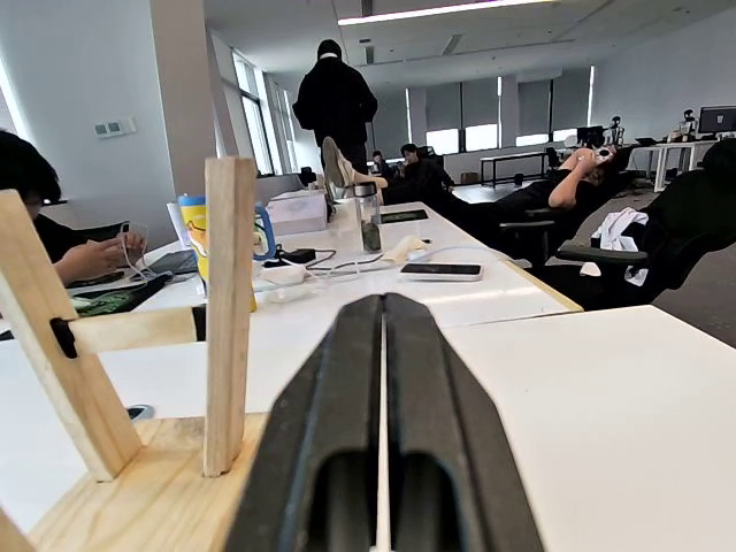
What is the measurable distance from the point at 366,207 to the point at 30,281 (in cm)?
74.0

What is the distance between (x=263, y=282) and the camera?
71.4cm

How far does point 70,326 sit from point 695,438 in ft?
1.453

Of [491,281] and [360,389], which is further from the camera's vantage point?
[491,281]

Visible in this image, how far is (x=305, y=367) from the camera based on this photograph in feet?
0.221

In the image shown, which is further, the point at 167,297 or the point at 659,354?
the point at 167,297

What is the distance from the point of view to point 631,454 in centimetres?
24.9

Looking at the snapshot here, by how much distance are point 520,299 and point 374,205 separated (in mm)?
489

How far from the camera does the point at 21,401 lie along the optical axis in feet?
1.366

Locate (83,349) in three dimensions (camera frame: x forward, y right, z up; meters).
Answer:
(0.230, -0.191, -0.037)

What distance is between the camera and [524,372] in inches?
14.11

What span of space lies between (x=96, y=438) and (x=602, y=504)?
0.344 m

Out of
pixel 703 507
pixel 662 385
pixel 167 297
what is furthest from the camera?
pixel 167 297

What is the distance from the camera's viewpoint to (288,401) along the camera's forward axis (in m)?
0.063

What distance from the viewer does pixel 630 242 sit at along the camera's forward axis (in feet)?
4.119

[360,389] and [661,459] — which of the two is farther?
[661,459]

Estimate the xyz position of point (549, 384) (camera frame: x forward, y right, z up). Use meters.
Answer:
(0.334, 0.168, -0.087)

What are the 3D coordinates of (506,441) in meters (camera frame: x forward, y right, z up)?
(0.059, 0.022, -0.025)

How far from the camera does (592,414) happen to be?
0.291 metres

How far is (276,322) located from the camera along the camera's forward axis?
0.565 meters

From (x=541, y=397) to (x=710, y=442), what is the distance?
11.6cm

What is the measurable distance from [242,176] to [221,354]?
109 millimetres

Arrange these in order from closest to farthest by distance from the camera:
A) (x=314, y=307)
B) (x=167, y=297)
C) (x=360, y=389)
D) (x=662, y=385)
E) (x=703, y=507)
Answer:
(x=360, y=389) < (x=703, y=507) < (x=662, y=385) < (x=314, y=307) < (x=167, y=297)
